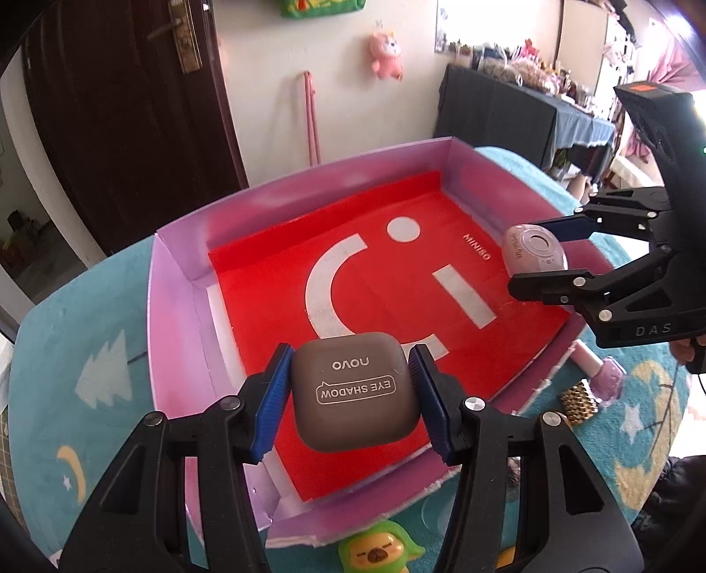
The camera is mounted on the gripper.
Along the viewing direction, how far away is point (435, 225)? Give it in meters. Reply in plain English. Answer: Point (435, 225) is at a depth of 0.255 m.
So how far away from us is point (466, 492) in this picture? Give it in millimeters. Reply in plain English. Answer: From where the picture was taken, point (466, 492) is about 42 mm away.
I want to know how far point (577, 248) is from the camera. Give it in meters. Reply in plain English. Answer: Measured from the camera, point (577, 248) is 0.171 m away.
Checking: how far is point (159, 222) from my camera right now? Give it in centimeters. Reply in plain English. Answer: From where the picture was taken, point (159, 222) is about 84.8 cm away.
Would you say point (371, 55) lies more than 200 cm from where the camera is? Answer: No.
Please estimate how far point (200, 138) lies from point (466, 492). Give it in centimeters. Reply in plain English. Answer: A straight line from point (200, 138) to point (466, 492) would be 90.7 cm long.
